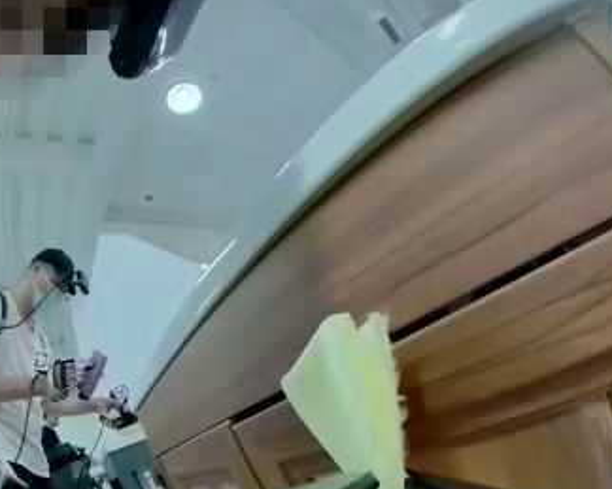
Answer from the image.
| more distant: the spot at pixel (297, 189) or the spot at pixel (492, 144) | the spot at pixel (297, 189) |
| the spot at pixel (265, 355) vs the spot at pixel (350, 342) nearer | the spot at pixel (350, 342) |
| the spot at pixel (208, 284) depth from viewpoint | 0.199 m |
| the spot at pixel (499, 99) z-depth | 0.089 m |
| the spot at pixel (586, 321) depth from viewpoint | 0.059 m |
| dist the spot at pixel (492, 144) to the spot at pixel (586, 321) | 0.070 m |
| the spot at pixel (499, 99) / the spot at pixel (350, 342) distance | 0.105 m |
